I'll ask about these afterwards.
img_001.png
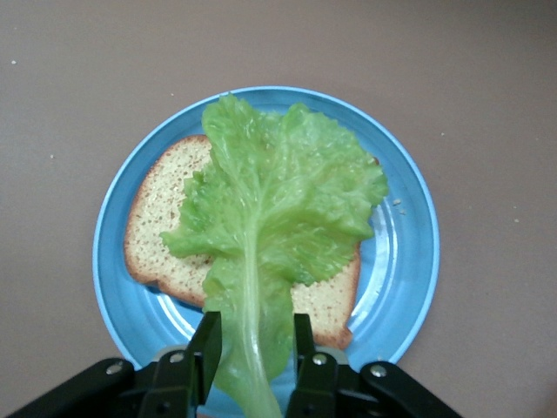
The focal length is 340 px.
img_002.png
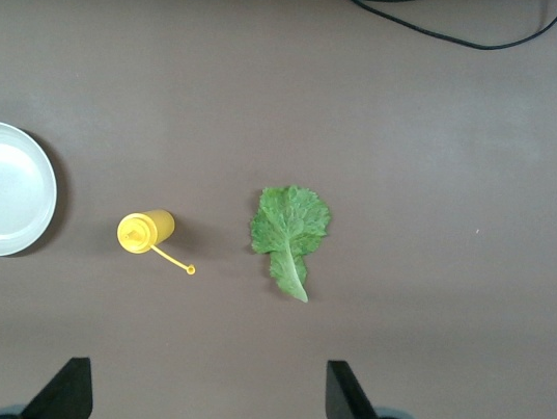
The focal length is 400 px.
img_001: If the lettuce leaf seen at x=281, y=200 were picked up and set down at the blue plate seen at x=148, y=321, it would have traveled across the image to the left.
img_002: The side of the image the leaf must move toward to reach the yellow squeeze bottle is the left.
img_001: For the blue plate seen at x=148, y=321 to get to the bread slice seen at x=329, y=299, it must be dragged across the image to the right.
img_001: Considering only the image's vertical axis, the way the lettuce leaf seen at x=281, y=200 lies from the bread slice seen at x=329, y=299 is up.
